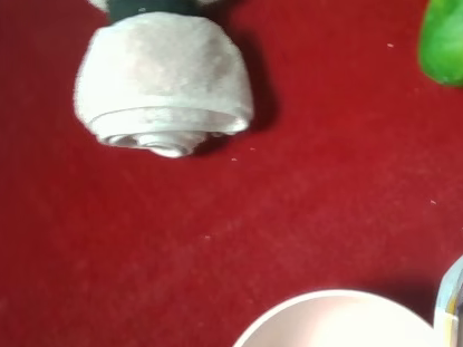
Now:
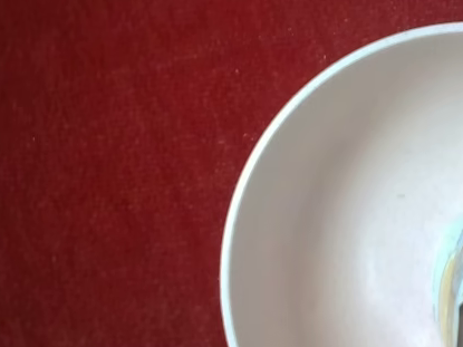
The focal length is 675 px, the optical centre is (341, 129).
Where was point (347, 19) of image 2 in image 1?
[251, 258]
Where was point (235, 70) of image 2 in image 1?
[196, 307]
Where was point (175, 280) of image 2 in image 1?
out of view
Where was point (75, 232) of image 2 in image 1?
out of view
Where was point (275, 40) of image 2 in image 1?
[214, 283]
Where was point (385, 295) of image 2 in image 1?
out of view
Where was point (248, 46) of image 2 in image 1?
[200, 290]
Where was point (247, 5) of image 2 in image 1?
[192, 266]
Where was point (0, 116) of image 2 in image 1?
out of view
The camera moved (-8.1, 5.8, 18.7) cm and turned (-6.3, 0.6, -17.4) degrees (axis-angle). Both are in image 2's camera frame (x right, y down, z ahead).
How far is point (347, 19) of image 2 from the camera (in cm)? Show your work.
Same point in image 1: (251, 258)
Lens distortion: small
With the camera's turn undone = (251, 258) rotated by (6.3, -0.6, 17.4) degrees = (222, 150)
Shift in y = 150 − 19 = 131 px
Pixels from centre = 150 − 129 = 21 px
Depth = (focal length × move down − pixels from centre × move ahead) ÷ shift = (675 × 5.8 − 21 × 18.7) ÷ 131 = (3915 − 392.7) ÷ 131 = 3522.3 ÷ 131 = 26.9 cm
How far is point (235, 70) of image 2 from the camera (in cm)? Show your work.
Same point in image 1: (196, 307)
Lens distortion: small
With the camera's turn undone = (196, 307) rotated by (6.3, -0.6, 17.4) degrees = (157, 180)
Shift in y = 180 − 70 = 110 px
Pixels from centre = 180 − 129 = 51 px
Depth = (focal length × move down − pixels from centre × move ahead) ÷ shift = (675 × 5.8 − 51 × 18.7) ÷ 110 = (3915 − 953.7) ÷ 110 = 2961.3 ÷ 110 = 26.9 cm
